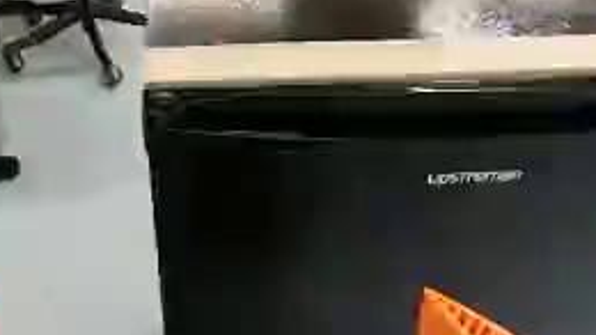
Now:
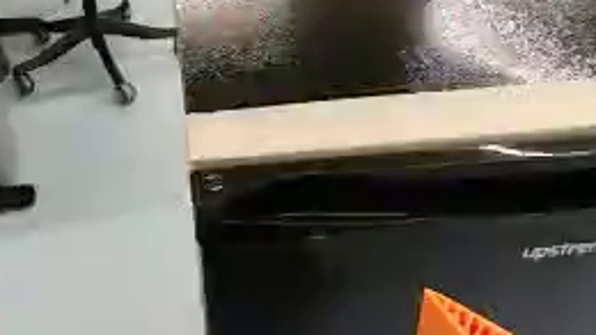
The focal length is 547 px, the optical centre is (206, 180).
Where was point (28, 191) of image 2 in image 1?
[13, 163]
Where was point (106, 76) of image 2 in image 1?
[95, 58]
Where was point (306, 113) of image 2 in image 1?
[253, 52]
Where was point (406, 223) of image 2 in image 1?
[332, 145]
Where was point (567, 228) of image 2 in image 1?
[470, 158]
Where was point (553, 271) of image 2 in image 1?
[456, 200]
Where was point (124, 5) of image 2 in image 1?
out of view
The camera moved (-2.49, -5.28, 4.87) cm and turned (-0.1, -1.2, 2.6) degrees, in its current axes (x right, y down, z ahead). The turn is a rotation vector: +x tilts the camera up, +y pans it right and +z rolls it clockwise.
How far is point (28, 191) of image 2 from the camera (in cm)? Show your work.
In image 1: (13, 163)
Lens distortion: small
Corrected for the turn = (13, 163) rotated by (0.1, 1.2, -2.6) degrees = (25, 171)
Parallax in y = 171 − 191 = -20 px
Pixels from centre = 171 − 180 = -9 px
Depth = (focal length × move down − pixels from centre × move ahead) ÷ parallax = (547 × (-5.28) − (-9) × 4.87) ÷ (-20) = (-2888.16 − (-43.83)) ÷ (-20) = -2844.33 ÷ (-20) = 142.2 cm
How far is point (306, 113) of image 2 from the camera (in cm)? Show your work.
In image 1: (253, 52)
Lens distortion: small
Corrected for the turn = (253, 52) rotated by (0.1, 1.2, -2.6) degrees = (259, 48)
Parallax in y = 48 − 113 = -65 px
Pixels from centre = 48 − 180 = -132 px
Depth = (focal length × move down − pixels from centre × move ahead) ÷ parallax = (547 × (-5.28) − (-132) × 4.87) ÷ (-65) = (-2888.16 − (-642.84)) ÷ (-65) = -2245.32 ÷ (-65) = 34.5 cm
